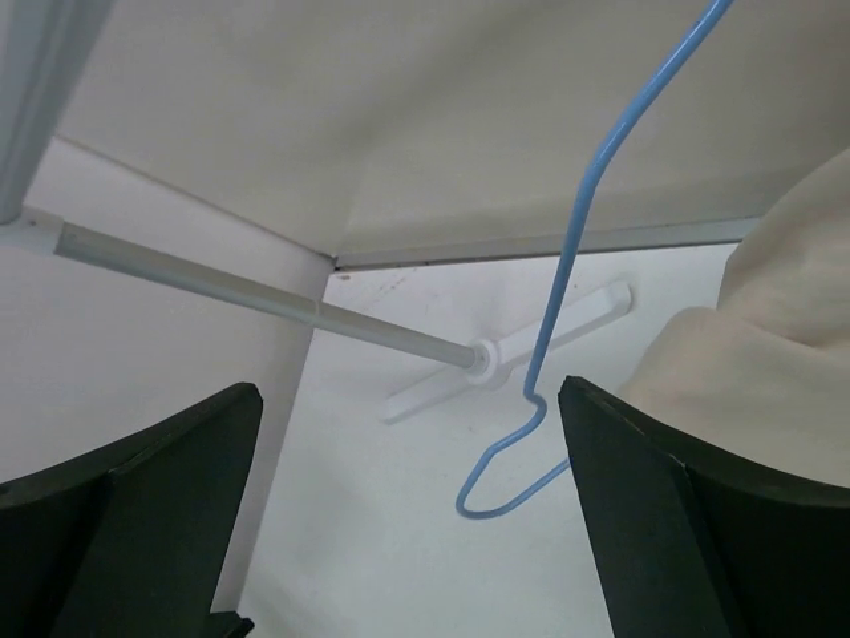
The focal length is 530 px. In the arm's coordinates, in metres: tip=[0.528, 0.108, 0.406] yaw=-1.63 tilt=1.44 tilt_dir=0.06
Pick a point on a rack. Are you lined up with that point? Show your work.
Rack: pixel (267, 297)
Going straight down, the gripper lands at: (768, 526)
Error right in the image: about -0.227 m
Error up in the image: about 0.163 m
Image right, in the arm's axes = (cos(yaw), sin(yaw)) = (cos(-1.63), sin(-1.63)) = (-0.059, -0.998)
Image up, in the arm's axes = (-sin(yaw), cos(yaw)) = (0.998, -0.059)
Move = error right * image right + error up * image up = -0.227 * (-0.059, -0.998) + 0.163 * (0.998, -0.059) = (0.176, 0.217) m
New position = tip + move = (0.528, 0.108) + (0.176, 0.217) = (0.704, 0.325) m
Distance to move = sqrt(0.176^2 + 0.217^2) = 0.279 m
Lined up (within 0.02 m)? 0.279 >= 0.02, so no
